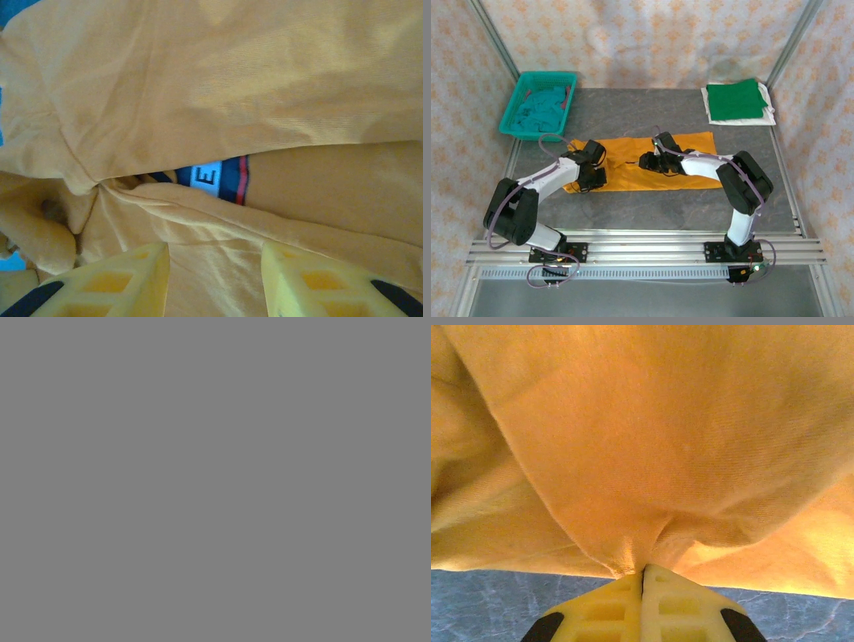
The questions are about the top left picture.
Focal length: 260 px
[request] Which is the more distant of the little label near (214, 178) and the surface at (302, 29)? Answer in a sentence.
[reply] From the camera's viewpoint, the farther of the little label near (214, 178) and the surface at (302, 29) is the little label near (214, 178).
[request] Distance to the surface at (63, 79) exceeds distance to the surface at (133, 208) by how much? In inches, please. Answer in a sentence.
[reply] The difference in camera distance, the surface at (63, 79) minus the surface at (133, 208), is 1.0 inches.
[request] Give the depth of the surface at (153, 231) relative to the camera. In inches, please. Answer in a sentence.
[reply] In camera coordinates, the surface at (153, 231) has a depth of 6.2 inches.
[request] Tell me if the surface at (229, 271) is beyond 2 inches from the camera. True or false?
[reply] True.
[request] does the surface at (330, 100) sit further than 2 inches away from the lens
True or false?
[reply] True.
